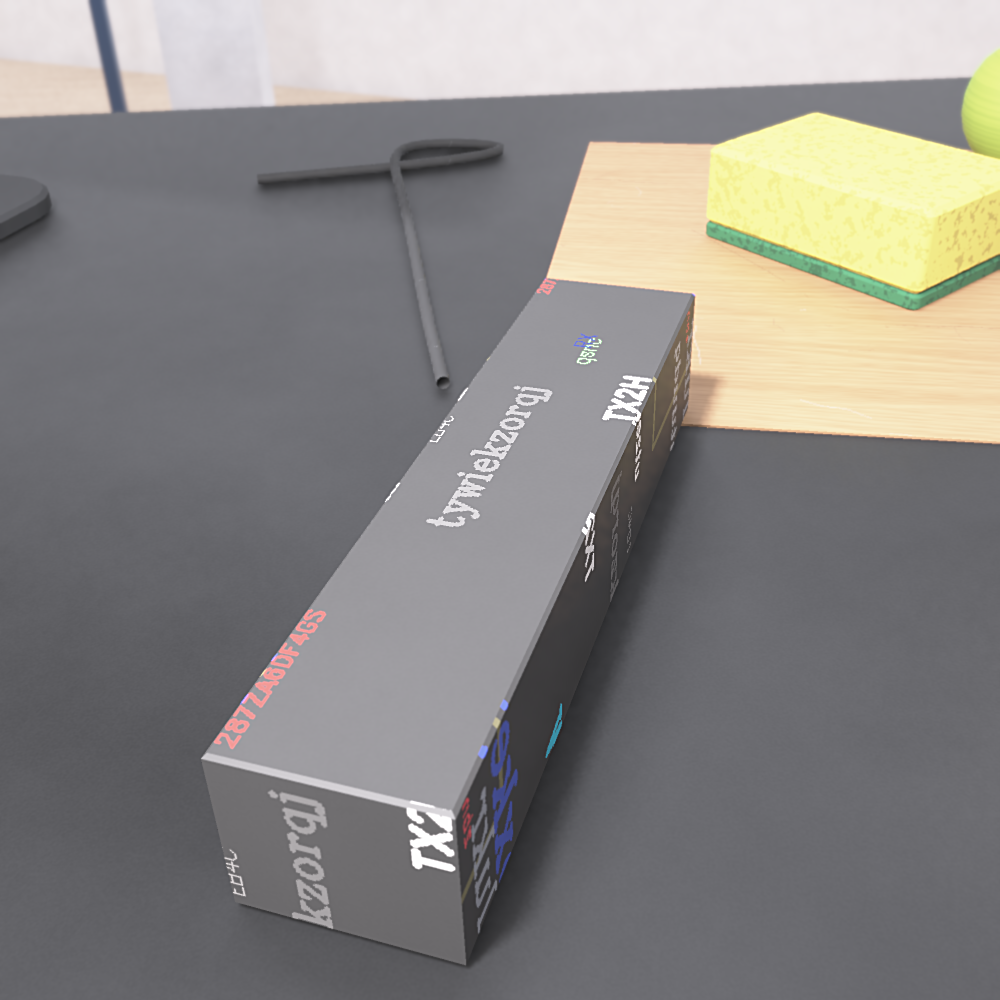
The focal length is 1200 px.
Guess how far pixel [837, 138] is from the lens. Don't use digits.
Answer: Four hundred fifty-nine millimetres.
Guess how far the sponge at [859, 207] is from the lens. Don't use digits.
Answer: Four hundred fourteen millimetres.
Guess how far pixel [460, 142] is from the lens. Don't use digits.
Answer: Five hundred seventy-six millimetres.
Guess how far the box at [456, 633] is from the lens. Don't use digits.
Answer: Two hundred twenty-one millimetres.
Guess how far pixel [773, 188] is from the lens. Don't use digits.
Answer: Four hundred forty millimetres.
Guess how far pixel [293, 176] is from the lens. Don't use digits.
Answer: Five hundred forty-four millimetres.
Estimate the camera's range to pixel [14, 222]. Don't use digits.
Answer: Four hundred ninety-nine millimetres.
